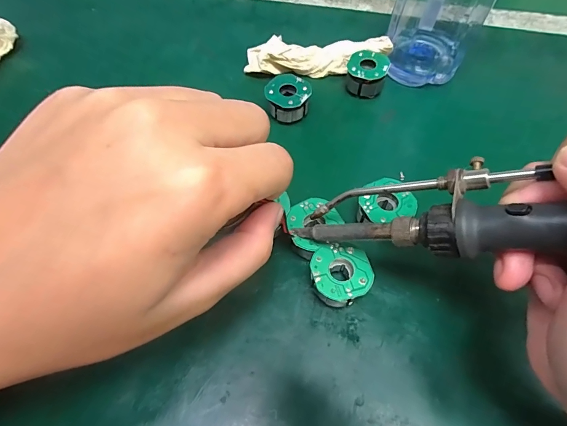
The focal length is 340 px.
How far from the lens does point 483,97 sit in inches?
10.53

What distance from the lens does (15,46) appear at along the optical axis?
0.30 meters

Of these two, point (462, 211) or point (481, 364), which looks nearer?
point (462, 211)

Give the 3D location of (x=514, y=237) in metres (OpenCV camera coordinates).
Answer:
(0.078, 0.008, 0.116)

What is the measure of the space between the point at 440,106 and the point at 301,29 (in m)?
0.15

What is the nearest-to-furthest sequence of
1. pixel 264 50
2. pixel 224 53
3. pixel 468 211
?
pixel 468 211 < pixel 264 50 < pixel 224 53

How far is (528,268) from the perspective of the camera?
0.12 m

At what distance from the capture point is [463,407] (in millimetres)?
163

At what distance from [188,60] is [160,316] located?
0.26 m

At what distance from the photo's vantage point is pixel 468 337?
0.18 m

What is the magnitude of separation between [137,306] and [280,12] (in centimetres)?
31.7

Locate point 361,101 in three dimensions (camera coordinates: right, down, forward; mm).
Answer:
(61, -87, 268)

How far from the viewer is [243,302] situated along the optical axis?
18.9cm

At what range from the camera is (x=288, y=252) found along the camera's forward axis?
0.655 feet

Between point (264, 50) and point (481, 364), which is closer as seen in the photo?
point (481, 364)

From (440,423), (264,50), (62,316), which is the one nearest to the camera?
(62,316)

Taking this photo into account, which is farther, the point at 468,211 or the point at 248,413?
the point at 248,413

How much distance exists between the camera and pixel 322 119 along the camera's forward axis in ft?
0.85

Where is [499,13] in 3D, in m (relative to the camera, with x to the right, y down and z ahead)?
(0.202, -0.186, 0.322)

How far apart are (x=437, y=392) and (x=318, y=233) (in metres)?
0.10

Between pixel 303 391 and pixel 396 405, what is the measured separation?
45 mm

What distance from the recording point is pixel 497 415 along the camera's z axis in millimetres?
162

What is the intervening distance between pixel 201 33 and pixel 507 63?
26.6 centimetres
